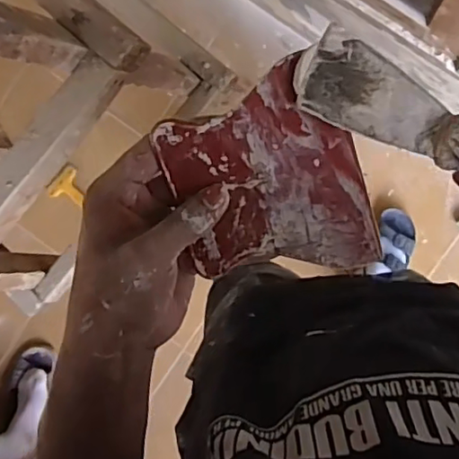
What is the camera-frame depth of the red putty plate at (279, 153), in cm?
31.6
